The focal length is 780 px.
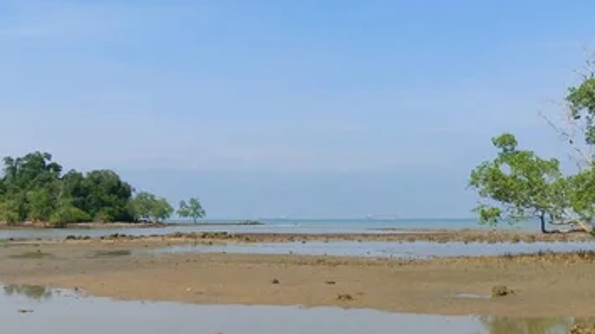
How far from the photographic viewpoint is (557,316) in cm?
1686

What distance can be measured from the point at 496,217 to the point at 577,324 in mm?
19637

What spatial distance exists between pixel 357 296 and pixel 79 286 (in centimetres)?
935

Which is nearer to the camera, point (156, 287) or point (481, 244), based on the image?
point (156, 287)

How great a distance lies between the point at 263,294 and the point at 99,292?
193 inches

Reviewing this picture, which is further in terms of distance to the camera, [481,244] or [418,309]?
[481,244]

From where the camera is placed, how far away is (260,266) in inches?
1289

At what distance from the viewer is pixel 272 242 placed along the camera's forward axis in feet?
210

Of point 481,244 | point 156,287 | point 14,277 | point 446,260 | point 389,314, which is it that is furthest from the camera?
point 481,244

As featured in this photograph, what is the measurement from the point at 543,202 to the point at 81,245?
34654 millimetres

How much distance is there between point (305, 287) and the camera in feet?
77.6

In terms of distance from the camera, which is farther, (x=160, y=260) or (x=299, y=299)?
(x=160, y=260)

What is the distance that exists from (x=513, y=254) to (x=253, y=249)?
17692mm

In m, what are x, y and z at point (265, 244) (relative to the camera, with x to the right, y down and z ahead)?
(-2.46, 5.99, 60.02)

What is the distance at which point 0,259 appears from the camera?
3952cm

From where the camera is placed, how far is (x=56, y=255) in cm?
4236

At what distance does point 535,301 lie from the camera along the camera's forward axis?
19480 millimetres

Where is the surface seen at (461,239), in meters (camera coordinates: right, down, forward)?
(14.41, 6.34, 67.81)

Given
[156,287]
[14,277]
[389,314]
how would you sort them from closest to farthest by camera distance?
[389,314] < [156,287] < [14,277]

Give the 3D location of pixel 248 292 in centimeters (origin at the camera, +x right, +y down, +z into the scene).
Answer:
(-142, 367, 2253)

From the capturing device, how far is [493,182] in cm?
3374

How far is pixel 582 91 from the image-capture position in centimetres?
3371

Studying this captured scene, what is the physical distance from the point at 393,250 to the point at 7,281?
26195mm
